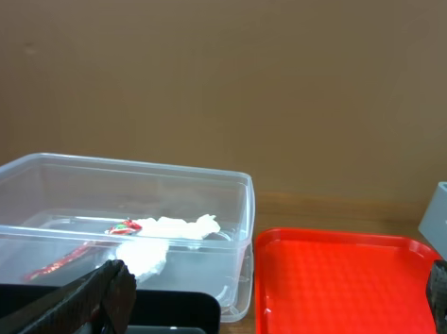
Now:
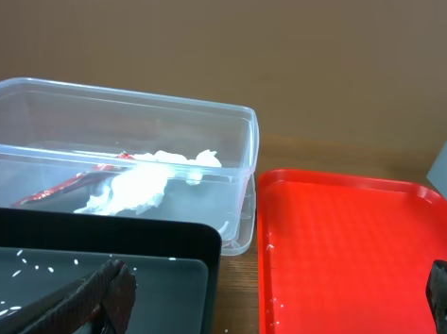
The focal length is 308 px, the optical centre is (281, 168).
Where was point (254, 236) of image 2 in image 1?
[252, 300]
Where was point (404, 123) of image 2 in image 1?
[393, 176]
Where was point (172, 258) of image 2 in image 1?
[173, 328]
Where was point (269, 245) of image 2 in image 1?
[267, 309]
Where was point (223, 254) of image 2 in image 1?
[222, 321]
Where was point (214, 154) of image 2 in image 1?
[213, 218]
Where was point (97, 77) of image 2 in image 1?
[104, 144]
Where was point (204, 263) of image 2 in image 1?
[204, 331]
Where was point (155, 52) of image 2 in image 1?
[159, 120]
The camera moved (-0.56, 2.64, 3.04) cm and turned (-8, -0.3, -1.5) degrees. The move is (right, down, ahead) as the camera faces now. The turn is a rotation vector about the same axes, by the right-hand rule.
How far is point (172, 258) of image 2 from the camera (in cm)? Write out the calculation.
Match in image 1: (173, 328)
Lens distortion: small
With the camera's turn undone = (173, 328) rotated by (8, 0.3, 1.5) degrees = (178, 274)
Disparity in y = 274 - 258 = 16 px
Pixels from centre = 274 - 168 = 106 px
Depth = (focal length · move down - pixels from centre · move ahead) / disparity = (308 · 2.64 - 106 · 3.04) / 16 = (813.12 - 322.24) / 16 = 490.88 / 16 = 30.7 cm
